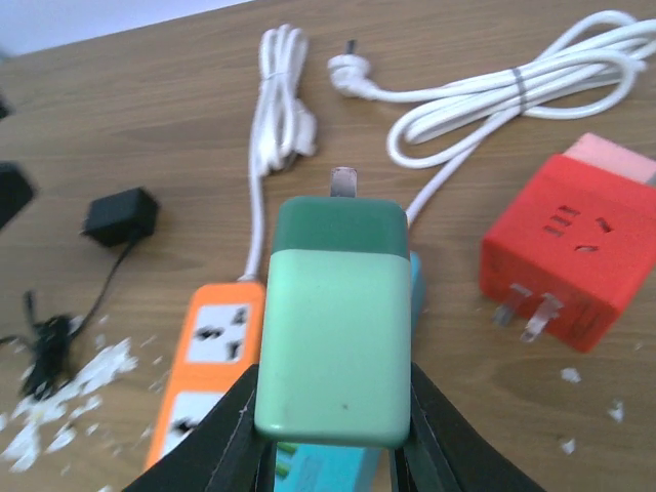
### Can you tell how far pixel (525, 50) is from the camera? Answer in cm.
Maybe 31.5 cm.

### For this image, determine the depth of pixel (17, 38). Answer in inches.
It's 24.8 in away.

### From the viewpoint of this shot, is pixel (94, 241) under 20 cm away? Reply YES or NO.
NO

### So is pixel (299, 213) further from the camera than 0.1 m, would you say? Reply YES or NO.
NO

